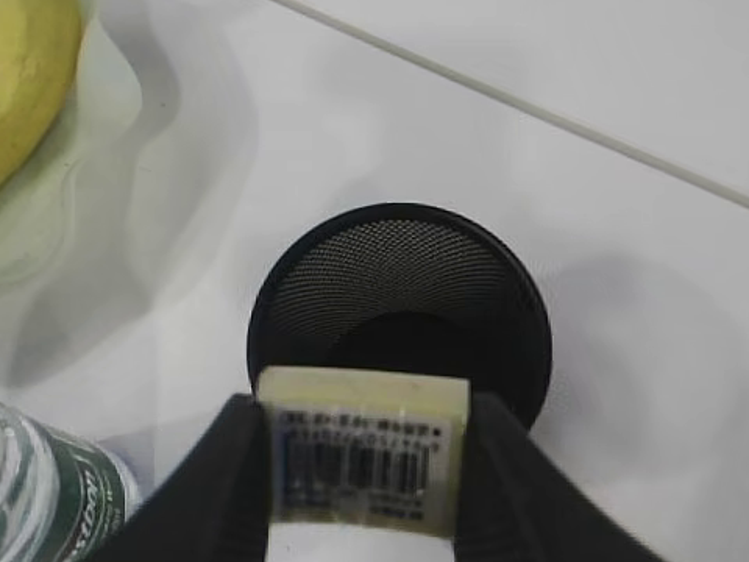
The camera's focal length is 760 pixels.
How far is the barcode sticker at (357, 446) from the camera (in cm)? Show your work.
Actual size ~ 2.2 cm
Opposite edges: (350, 523), (365, 371)
Size in the image = sqrt((365 - 350)**2 + (523 - 371)**2) = 153 px
Depth = focal length * actual size / size in the image = 760 * 2.2 / 153 = 10.9 cm
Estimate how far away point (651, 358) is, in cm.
30.3
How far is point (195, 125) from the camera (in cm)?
37.3
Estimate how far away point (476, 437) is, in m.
0.100
